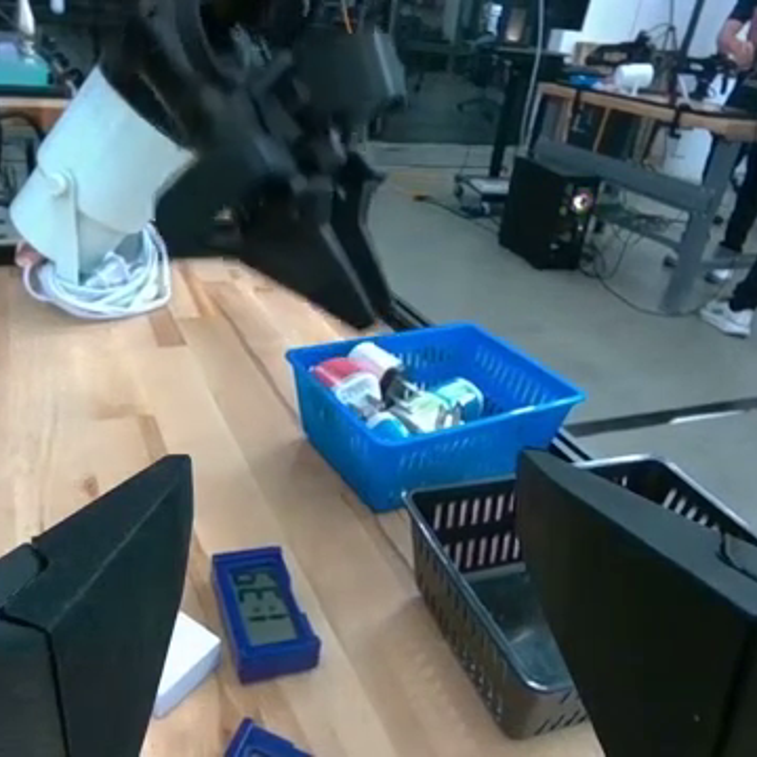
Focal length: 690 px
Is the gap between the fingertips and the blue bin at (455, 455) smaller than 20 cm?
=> no
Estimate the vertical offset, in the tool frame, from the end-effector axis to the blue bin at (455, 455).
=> 11.7 cm down
